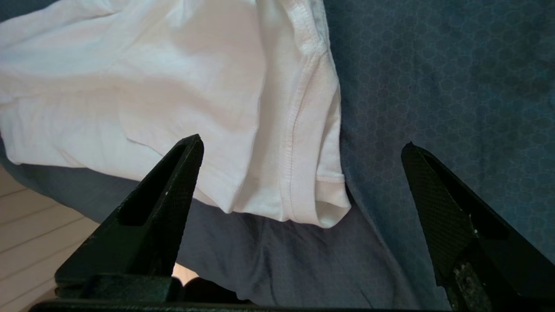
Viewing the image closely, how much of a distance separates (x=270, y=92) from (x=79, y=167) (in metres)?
0.380

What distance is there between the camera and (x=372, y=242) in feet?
0.753

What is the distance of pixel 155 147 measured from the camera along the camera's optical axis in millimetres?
295

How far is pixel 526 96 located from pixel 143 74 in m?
0.282

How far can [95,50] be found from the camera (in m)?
0.288

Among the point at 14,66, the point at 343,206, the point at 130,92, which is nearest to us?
the point at 343,206

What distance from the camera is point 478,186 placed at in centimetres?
17.6

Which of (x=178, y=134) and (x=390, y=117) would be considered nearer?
(x=390, y=117)

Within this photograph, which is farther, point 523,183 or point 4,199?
point 4,199

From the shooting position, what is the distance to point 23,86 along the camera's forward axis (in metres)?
0.411

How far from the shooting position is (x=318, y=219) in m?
0.222

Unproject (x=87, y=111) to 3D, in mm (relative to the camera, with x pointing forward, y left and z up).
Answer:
(373, 259, 64)

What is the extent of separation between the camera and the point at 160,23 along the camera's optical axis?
22.9 cm

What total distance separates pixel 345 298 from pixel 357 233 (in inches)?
3.14

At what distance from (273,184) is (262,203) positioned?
0.061ft

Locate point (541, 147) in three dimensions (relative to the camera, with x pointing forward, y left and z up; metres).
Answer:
(0.153, -0.145, 0.006)

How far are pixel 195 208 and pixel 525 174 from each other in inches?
11.22

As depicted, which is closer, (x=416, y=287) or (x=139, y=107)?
(x=416, y=287)

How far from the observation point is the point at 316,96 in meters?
0.202

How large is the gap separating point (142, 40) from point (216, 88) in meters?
0.093

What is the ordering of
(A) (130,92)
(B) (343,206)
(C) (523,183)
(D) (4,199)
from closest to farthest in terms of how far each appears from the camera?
(C) (523,183), (B) (343,206), (A) (130,92), (D) (4,199)

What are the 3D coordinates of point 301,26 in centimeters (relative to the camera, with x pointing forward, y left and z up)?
(18.2, -1.4, 8.6)

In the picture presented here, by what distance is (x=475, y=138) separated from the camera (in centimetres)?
17.6
